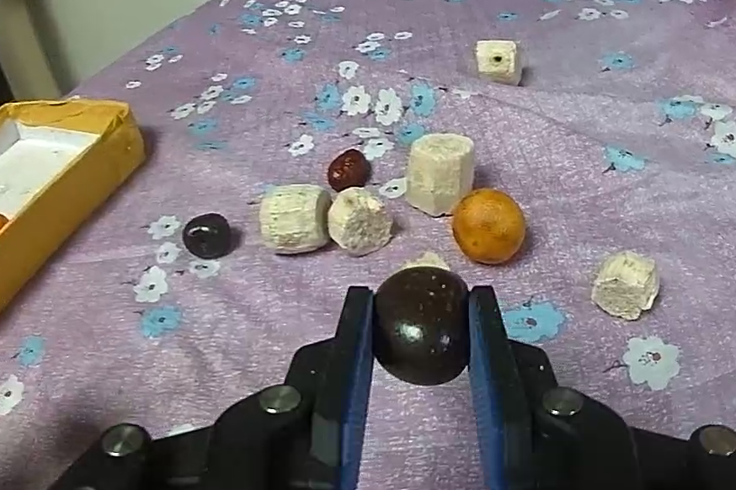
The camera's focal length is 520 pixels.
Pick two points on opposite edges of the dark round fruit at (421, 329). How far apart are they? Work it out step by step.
Physical size ≈ 2.7 cm
Endpoints: (421, 267), (421, 385)
Size in the image = 385 - 267 = 118 px
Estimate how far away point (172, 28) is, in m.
0.639
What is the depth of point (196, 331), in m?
0.208
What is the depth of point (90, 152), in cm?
29.3
